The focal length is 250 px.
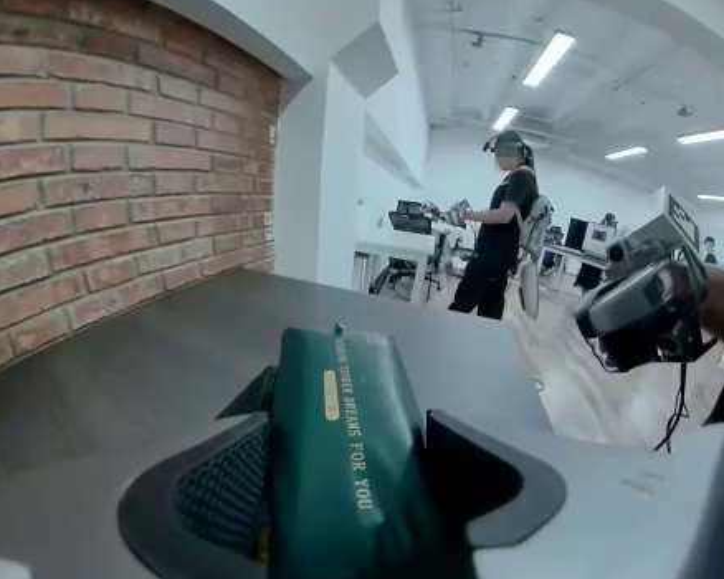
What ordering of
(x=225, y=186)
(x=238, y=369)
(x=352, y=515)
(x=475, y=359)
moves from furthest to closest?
(x=225, y=186)
(x=475, y=359)
(x=238, y=369)
(x=352, y=515)

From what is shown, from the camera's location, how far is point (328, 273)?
39.11 inches

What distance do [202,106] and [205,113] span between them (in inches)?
0.74

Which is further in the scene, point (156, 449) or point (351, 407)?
point (156, 449)

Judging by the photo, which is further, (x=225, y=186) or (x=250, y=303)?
(x=225, y=186)

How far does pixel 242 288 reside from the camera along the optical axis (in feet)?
1.894

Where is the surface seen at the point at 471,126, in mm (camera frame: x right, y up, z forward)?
(2209, 3226, 4311)

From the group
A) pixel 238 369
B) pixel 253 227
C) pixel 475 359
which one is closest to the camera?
pixel 238 369

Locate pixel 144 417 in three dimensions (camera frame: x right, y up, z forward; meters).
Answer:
(-0.247, -0.147, 0.205)

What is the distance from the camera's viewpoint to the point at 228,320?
435 millimetres

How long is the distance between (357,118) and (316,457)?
116.1 cm

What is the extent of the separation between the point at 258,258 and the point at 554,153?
5.576 m

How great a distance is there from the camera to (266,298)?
54.5 centimetres

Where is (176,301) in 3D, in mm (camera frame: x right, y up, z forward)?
(-405, -25, 462)

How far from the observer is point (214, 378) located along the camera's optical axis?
0.962 ft

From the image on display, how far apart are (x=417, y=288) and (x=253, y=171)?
1022 mm

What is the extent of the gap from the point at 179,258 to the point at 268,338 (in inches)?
13.50

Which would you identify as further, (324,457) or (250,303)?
(250,303)

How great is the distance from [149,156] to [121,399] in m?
0.474

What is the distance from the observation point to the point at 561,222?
13.283 feet

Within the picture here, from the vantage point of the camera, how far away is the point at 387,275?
2.916m

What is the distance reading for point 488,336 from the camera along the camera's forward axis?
511mm

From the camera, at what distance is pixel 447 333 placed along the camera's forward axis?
504 millimetres
